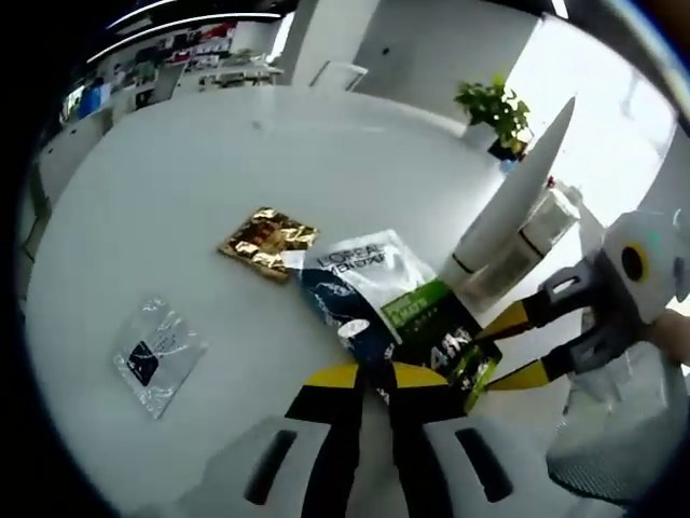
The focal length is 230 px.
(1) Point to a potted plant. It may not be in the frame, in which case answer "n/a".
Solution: (496, 108)
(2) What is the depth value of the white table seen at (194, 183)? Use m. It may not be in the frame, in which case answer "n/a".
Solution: 0.183 m
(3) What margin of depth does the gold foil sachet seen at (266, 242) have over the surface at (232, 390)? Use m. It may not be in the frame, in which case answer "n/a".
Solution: 0.070 m
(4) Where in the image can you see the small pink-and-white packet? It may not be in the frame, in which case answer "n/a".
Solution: n/a
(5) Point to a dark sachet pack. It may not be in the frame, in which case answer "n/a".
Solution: (383, 308)
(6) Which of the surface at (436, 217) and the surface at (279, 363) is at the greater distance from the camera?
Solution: the surface at (436, 217)
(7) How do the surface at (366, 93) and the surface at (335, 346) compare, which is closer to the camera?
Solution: the surface at (335, 346)
